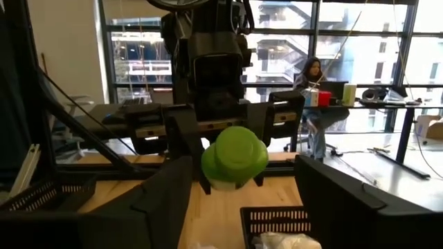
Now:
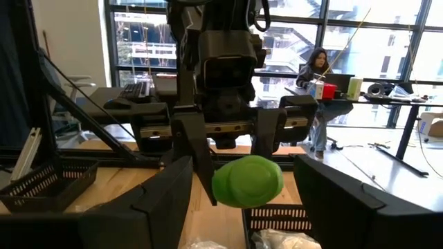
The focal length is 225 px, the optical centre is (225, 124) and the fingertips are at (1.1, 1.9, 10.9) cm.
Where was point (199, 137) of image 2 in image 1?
[192, 132]
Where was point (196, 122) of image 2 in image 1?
[188, 117]
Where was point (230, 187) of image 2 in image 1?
[218, 165]
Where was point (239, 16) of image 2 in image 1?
[224, 20]
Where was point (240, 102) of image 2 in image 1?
[230, 98]
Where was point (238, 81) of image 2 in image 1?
[227, 81]
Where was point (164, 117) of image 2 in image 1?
[158, 118]
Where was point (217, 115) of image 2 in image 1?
[208, 113]
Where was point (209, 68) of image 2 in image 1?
[198, 67]
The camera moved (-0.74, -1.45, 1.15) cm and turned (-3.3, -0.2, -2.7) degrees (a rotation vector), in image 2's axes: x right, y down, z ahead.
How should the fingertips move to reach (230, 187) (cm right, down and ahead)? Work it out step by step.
Match in image 1: (218, 165)
Lens distortion: small
With the camera's turn undone = (218, 165) rotated by (3.3, 0.2, 2.7) degrees = (217, 151)
Shift in y = 151 − 187 = -36 px
Pixels from centre = 151 − 124 = 27 px
Depth = (focal length × move down − pixels from centre × move ahead) / shift = (225 × (-1.45) − 27 × 1.15) / (-36) = (-326.25 − 31.05) / (-36) = -357.3 / (-36) = 9.9 cm
Right of the camera = (x − centre x) × depth / focal length = (230 − 225) × 9.9 / 225 = 0.2 cm
Down from the camera = (y − centre y) × depth / focal length = (187 − 124) × 9.9 / 225 = 2.8 cm
Offset = (right, down, depth) − fingertips = (0.2, 2.8, 9.9) − (1.1, 1.9, 10.9) = (-0.9, 0.9, -1.0) cm
Would the fingertips close on that exact spot? yes
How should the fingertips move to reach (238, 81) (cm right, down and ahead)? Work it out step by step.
Match in image 1: (227, 81)
Lens distortion: small, but there's too little parallax to triangulate reliably
Depth ≈ 22.2 cm
Right of the camera = (x − centre x) × depth / focal length = (238 − 225) × 22.2 / 225 = 1.3 cm
Down from the camera = (y − centre y) × depth / focal length = (81 − 124) × 22.2 / 225 = -4.2 cm
Offset = (right, down, depth) − fingertips = (1.3, -4.2, 22.2) − (1.1, 1.9, 10.9) = (0.2, -6.1, 11.3) cm
Would the fingertips close on that exact spot? no
